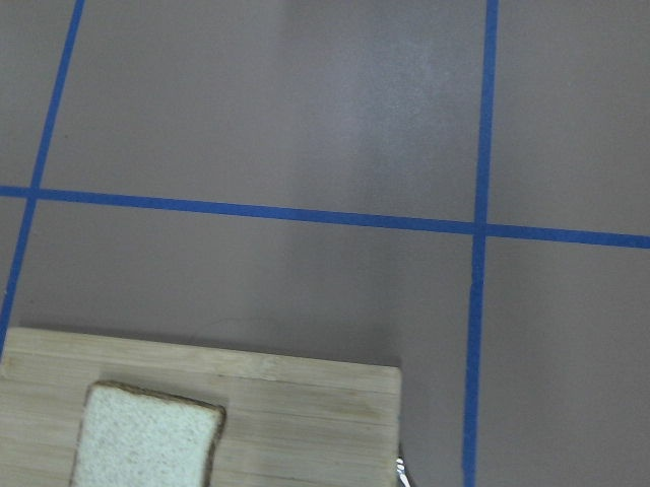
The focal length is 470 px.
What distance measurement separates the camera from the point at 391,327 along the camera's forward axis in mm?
379

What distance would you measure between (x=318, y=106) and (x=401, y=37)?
10.0 cm

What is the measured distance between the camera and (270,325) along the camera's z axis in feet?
1.283

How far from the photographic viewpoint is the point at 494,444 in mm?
354

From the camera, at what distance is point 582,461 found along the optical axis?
345 mm

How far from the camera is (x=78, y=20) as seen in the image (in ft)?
1.558

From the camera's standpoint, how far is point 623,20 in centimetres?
40.7

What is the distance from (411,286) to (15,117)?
41.6 centimetres

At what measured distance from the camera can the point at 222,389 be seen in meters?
0.366

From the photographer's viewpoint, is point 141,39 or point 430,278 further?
point 141,39

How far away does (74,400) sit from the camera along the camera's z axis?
380 millimetres

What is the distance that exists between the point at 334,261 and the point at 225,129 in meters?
0.159

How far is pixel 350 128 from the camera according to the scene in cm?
41.7

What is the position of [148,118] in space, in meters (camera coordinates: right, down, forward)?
(-0.167, -0.117, 0.443)

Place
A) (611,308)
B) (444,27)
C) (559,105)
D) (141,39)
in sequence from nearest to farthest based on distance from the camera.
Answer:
(611,308)
(559,105)
(444,27)
(141,39)

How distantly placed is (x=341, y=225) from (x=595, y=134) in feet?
0.736

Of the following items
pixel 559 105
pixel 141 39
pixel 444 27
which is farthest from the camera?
pixel 141 39

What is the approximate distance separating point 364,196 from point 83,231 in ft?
0.841

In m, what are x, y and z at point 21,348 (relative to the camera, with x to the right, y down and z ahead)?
(-0.257, 0.090, 0.395)

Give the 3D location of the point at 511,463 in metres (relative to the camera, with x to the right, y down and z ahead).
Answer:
(0.138, 0.165, 0.350)

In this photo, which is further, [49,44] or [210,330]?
[49,44]

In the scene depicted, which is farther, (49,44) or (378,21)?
(49,44)

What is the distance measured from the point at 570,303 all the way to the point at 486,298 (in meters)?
0.063
